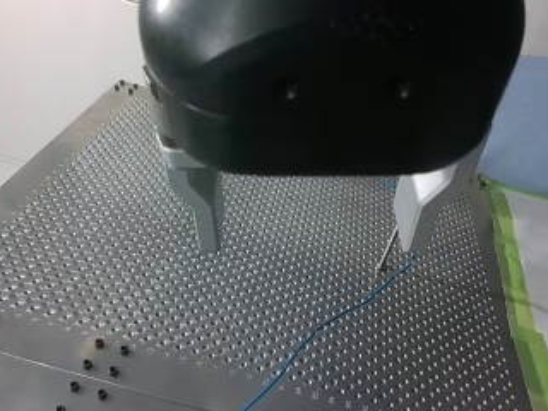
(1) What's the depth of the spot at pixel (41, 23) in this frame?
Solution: 161.0 cm.
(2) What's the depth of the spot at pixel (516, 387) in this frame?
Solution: 66.9 cm.
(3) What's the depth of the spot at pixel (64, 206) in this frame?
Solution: 77.9 cm.
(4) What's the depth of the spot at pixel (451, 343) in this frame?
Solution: 71.0 cm.
